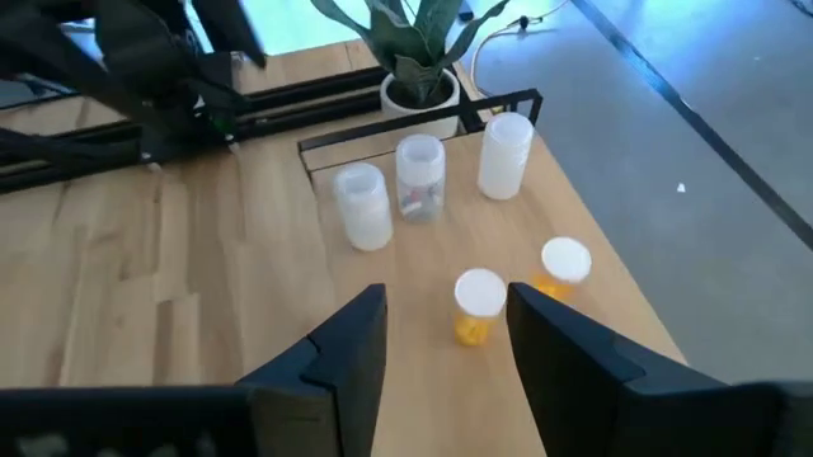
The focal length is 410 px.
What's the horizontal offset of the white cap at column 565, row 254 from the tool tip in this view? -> The TCP must translate sideways to align with the white cap at column 565, row 254, by 7.1 cm right.
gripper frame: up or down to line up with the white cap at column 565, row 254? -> For pointing at the white cap at column 565, row 254, the required vertical shift in the gripper frame is down.
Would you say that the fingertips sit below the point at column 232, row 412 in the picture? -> No.
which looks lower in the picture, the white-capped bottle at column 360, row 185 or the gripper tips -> In the picture, the gripper tips appear lower than the white-capped bottle at column 360, row 185.
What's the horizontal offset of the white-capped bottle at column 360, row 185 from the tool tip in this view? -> The TCP must translate sideways to align with the white-capped bottle at column 360, row 185, by 4.5 cm left.
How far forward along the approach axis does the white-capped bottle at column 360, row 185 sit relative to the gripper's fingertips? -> The axial distance from the jaws to the white-capped bottle at column 360, row 185 is 15.7 cm.
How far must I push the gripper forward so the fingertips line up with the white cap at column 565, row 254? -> The approach depth from the fingertips to the white cap at column 565, row 254 is about 10.7 cm.
